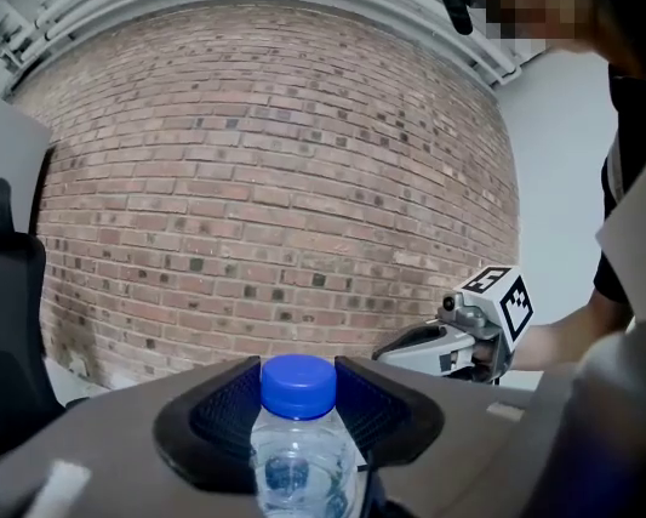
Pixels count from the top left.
**Which is nearest the camera out of the point at <236, 280> and the point at <291, 404>?
A) the point at <236, 280>
B) the point at <291, 404>**
B) the point at <291, 404>

**ok so the point at <132, 186> and the point at <381, 425>, which one is further away from the camera in this shot
A) the point at <132, 186>
B) the point at <381, 425>**
A) the point at <132, 186>

**So how far is the point at <381, 425> from the point at <276, 177>?
A) 13.3 inches
B) 23.0 inches**
B) 23.0 inches

**Camera-wise, the point at <194, 271> or the point at <436, 246>, which is closer?
A) the point at <194, 271>
B) the point at <436, 246>**
A) the point at <194, 271>

**From the camera's point of view, is the point at <276, 177> more than 30 inches away?
A) Yes
B) No**
B) No

**Calculate the distance from the point at <291, 404> to the point at <194, 271>.
A) 21.1 inches
B) 37.7 inches**
A) 21.1 inches

